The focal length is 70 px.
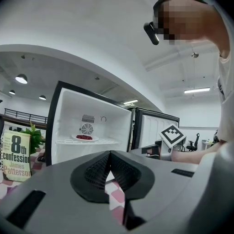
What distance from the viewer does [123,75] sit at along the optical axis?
149.8 cm

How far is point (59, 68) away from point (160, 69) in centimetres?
393.2

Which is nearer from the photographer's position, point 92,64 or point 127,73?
point 92,64

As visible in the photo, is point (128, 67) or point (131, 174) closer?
point (131, 174)

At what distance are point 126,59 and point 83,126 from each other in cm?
215.0

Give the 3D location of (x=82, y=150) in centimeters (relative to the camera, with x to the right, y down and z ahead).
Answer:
(-23.6, 23.0, 41.2)

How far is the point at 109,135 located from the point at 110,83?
9.790ft

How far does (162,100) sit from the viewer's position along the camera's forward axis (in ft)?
11.907

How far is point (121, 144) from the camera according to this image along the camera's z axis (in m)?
0.421

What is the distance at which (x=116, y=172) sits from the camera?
0.087 m

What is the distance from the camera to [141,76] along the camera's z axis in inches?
82.40

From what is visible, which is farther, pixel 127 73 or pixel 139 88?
pixel 139 88

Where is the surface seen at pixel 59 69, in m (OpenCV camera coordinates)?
(-2.167, -1.865, 1.808)

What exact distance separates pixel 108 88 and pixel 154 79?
226.4 cm

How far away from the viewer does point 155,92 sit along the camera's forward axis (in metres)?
2.827

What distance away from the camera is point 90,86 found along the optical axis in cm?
314.6

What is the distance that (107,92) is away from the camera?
12.222 ft

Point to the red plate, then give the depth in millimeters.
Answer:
[84, 137], 325 millimeters
